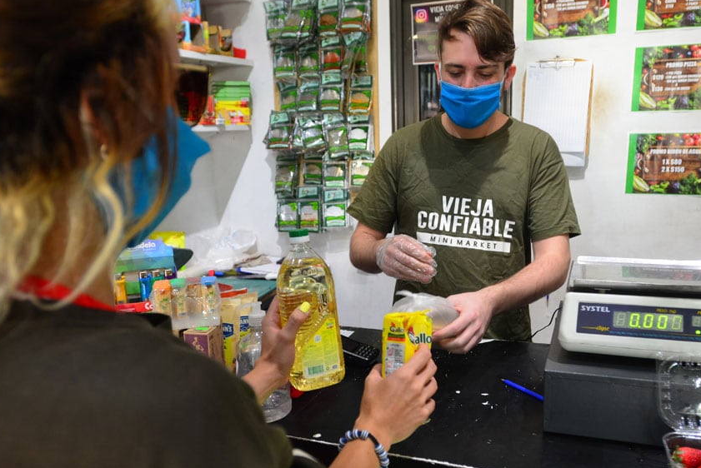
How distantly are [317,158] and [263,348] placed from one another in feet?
7.27

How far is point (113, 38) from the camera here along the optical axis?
1.88 feet

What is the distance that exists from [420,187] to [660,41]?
1513 mm

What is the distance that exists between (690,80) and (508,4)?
37.2 inches

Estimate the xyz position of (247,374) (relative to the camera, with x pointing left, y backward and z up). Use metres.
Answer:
(0.24, -1.26, -0.32)

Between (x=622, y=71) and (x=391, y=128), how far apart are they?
3.96 ft

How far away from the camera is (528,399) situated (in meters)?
1.27

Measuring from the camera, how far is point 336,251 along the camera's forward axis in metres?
3.42

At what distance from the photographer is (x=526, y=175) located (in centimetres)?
200

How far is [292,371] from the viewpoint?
53.5 inches

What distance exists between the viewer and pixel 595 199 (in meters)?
2.85

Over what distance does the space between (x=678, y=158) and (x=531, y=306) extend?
3.39ft

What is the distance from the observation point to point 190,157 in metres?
0.79

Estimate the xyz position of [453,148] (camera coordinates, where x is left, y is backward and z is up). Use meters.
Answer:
(-0.39, -2.08, 0.32)

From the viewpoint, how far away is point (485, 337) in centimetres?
194

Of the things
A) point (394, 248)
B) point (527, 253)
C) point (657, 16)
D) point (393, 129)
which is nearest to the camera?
point (394, 248)

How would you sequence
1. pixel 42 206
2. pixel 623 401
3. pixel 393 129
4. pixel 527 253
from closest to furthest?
pixel 42 206, pixel 623 401, pixel 527 253, pixel 393 129

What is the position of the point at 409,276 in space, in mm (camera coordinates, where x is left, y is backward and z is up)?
(-187, -1724, -136)

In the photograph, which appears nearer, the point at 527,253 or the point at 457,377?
the point at 457,377

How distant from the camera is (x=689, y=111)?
2636mm

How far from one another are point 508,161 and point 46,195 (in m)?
1.73

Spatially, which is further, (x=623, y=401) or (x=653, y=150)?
(x=653, y=150)

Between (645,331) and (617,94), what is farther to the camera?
(617,94)
